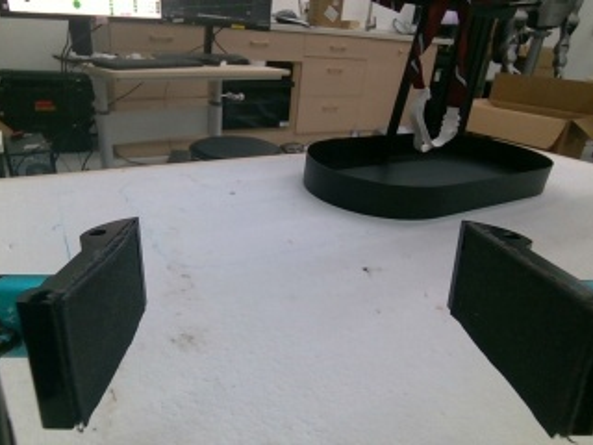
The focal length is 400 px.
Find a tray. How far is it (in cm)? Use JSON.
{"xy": [419, 190], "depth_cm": 33.2}
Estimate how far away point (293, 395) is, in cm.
16.8
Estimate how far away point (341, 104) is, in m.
2.920
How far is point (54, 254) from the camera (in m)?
0.260
